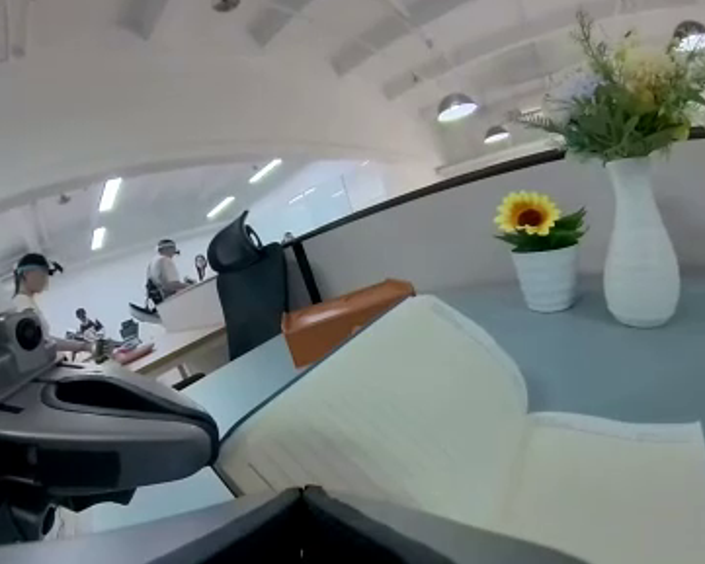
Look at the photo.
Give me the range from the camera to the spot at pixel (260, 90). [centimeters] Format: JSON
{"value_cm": 312.0}

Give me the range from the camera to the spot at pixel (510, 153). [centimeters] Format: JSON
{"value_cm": 517.2}

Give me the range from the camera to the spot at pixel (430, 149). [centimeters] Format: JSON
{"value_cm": 597.5}

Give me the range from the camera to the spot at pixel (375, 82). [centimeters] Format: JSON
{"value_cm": 439.9}

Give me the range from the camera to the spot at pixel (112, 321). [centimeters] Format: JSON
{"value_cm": 354.5}

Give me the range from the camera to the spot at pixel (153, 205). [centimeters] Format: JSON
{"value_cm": 409.0}

